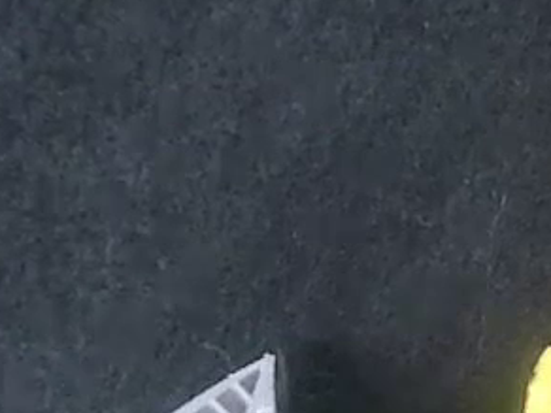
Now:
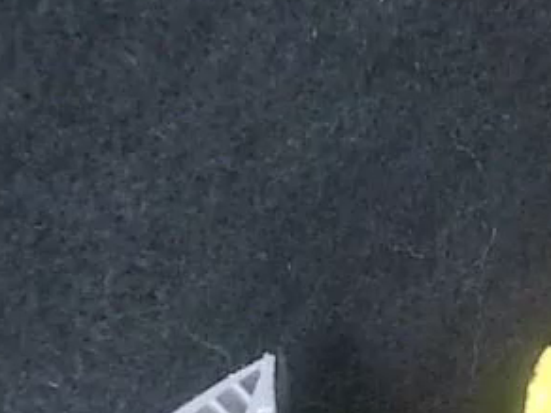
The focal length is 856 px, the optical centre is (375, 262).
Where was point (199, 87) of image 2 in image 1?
[201, 48]
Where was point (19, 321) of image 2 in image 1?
[19, 289]
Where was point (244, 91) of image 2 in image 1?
[248, 52]
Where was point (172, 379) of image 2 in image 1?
[176, 349]
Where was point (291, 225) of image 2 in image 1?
[297, 191]
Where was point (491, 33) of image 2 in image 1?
out of view
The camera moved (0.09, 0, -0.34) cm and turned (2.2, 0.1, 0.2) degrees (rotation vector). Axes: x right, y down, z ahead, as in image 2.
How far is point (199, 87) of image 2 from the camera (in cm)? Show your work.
In image 1: (201, 48)
Lens distortion: small
Corrected for the turn = (201, 48) rotated by (-2.2, -0.1, -0.2) degrees = (200, 83)
Shift in y = 83 - 87 = -4 px, too small to triangulate
Estimated depth ≈ 13.0 cm
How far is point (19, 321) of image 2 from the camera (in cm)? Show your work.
In image 1: (19, 289)
Lens distortion: small
Corrected for the turn = (19, 289) rotated by (-2.2, -0.1, -0.2) degrees = (17, 323)
Shift in x = 17 - 19 = -2 px, too small to triangulate
Estimated depth ≈ 12.9 cm
